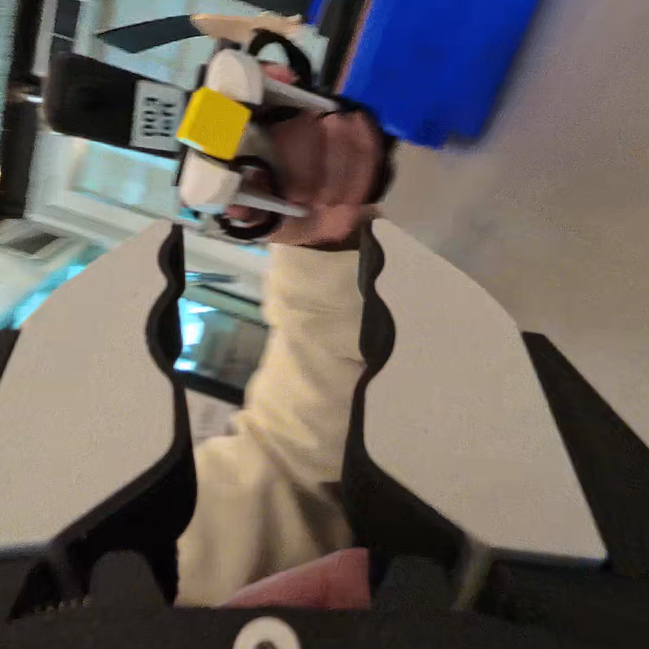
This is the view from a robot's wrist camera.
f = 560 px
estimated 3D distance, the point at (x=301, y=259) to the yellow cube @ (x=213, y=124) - 19.4 cm.
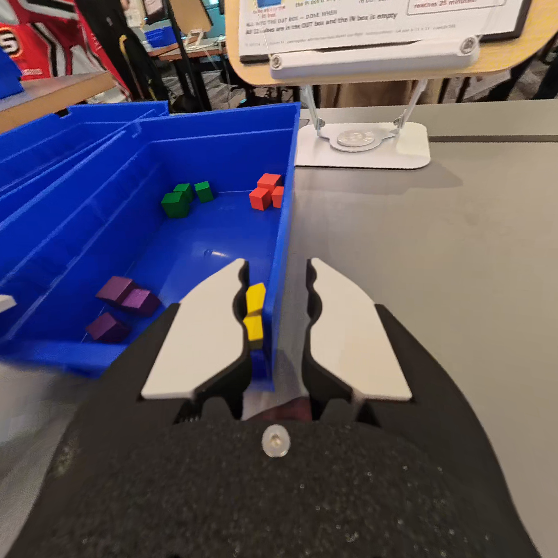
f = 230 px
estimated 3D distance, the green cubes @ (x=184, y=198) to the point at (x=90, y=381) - 23.9 cm.
